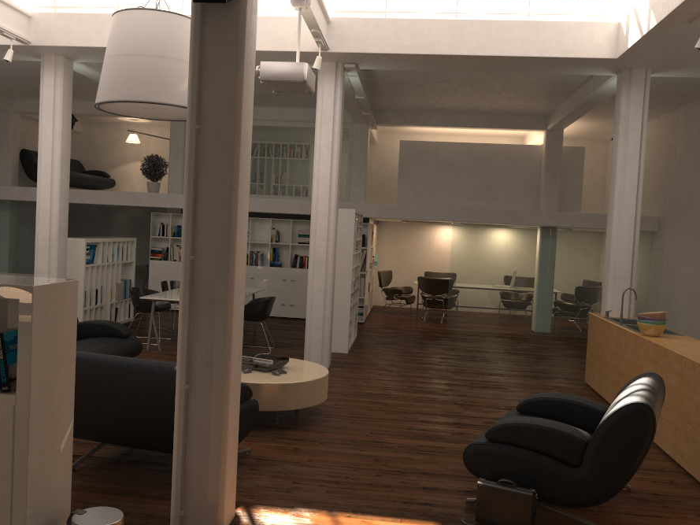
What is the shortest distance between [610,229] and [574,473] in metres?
6.37

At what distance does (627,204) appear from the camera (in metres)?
10.9

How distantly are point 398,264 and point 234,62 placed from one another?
16.8 meters

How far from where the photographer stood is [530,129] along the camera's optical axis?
17.3 meters

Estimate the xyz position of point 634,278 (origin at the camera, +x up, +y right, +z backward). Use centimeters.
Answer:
(-24, 442, -1098)

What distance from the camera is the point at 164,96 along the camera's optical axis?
7918 mm

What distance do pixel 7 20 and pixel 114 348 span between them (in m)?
5.26

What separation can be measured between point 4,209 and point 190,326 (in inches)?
600

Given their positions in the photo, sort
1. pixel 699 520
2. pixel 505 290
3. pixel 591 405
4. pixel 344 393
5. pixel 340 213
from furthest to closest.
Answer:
pixel 505 290 > pixel 340 213 > pixel 344 393 > pixel 591 405 > pixel 699 520

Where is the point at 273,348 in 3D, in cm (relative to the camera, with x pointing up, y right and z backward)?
(-163, -145, -1322)

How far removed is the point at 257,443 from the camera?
742 centimetres

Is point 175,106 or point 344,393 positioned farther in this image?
point 344,393

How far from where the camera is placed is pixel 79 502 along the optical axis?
5.63m

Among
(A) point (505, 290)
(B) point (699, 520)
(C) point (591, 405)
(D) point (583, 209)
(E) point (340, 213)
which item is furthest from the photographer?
(D) point (583, 209)

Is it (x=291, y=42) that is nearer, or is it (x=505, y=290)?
(x=291, y=42)

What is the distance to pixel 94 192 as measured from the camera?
17.4 m

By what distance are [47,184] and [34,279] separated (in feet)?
26.7

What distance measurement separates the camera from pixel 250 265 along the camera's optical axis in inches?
692

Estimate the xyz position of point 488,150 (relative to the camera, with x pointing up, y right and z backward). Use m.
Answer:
(2.85, 3.53, -17.89)

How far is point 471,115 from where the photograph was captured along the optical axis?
56.8 ft

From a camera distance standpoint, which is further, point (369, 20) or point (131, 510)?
point (369, 20)

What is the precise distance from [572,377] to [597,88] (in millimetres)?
5094

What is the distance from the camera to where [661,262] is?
1590 centimetres
